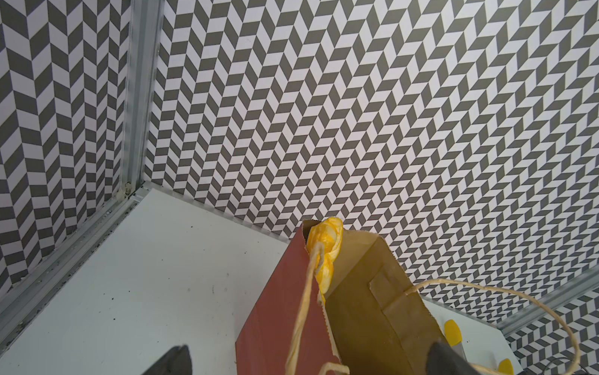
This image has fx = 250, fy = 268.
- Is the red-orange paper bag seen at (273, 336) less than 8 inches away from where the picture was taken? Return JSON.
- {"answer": false}
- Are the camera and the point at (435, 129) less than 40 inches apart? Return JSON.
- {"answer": true}
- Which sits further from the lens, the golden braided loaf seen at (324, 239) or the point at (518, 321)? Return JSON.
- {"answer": "point at (518, 321)"}
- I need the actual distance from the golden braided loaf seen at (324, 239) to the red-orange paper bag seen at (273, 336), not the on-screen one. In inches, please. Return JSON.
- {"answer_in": 5}
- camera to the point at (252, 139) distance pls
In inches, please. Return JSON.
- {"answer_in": 19}
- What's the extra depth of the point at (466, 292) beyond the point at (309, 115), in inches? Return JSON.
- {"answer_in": 11}
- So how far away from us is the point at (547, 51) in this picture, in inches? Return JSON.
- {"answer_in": 17}
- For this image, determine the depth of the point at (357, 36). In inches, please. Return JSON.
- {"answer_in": 16}
